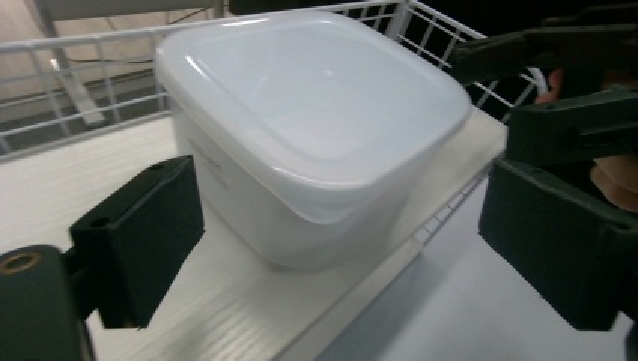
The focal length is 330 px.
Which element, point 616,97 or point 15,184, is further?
point 15,184

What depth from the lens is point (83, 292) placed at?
62 millimetres

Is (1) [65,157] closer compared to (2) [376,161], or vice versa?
(2) [376,161]

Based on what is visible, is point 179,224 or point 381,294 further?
point 381,294

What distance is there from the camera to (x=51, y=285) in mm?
54

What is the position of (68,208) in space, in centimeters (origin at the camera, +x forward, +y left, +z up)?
(15.4, 11.9, -1.3)

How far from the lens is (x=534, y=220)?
7.7 cm

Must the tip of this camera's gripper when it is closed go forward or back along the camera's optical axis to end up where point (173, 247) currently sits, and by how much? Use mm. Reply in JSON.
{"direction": "back", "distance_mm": 28}

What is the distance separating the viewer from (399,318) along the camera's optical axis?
14.13 inches

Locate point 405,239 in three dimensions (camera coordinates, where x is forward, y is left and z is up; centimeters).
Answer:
(18.2, -4.8, -3.3)

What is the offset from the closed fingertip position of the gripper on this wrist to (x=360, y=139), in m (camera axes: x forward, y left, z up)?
(0.016, -0.006, 0.018)

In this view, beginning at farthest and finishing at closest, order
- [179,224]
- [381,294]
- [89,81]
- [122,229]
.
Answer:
1. [89,81]
2. [381,294]
3. [179,224]
4. [122,229]

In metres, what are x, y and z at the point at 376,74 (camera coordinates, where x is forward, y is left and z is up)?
(0.162, -0.029, 0.053)

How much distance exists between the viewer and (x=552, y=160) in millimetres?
120

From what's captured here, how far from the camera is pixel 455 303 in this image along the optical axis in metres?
0.39

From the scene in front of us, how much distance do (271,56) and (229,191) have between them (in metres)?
0.07

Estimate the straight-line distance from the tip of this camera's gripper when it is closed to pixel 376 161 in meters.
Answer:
0.01

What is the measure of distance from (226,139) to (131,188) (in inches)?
1.63

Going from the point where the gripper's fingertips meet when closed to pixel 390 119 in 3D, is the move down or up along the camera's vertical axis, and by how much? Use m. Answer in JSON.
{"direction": "up", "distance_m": 0.028}

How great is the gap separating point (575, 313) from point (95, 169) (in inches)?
7.99

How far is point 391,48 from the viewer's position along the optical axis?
0.18m

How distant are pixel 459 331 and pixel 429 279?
64mm

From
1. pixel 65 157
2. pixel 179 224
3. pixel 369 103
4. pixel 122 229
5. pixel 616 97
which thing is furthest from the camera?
pixel 65 157

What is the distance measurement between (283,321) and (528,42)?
0.19 metres

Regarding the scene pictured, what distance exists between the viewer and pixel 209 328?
4.98 inches

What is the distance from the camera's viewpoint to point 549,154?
11.8 centimetres

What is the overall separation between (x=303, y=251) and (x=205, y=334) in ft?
0.16
